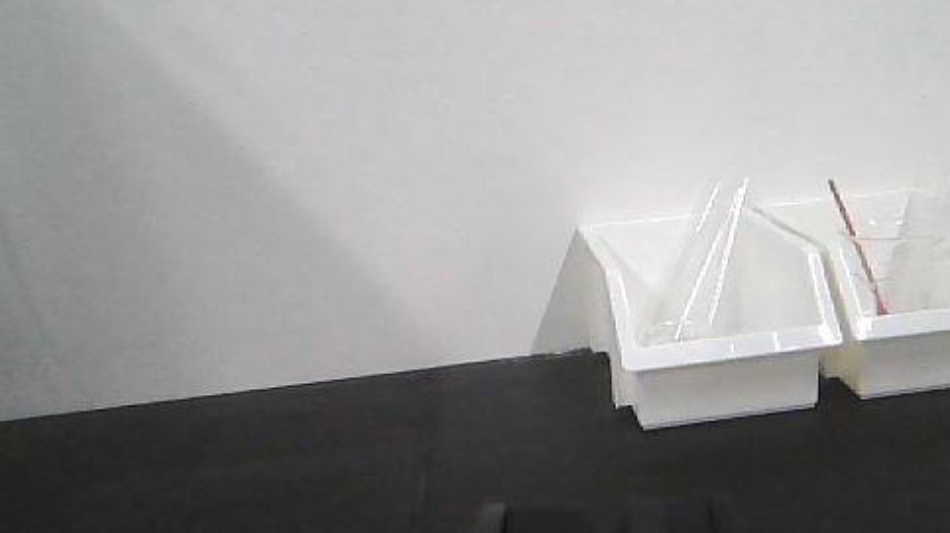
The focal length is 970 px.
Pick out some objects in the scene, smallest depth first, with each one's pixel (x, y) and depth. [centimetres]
- white plastic bin: [775, 317], 74.4 cm
- clear plastic tube: [689, 301], 83.4 cm

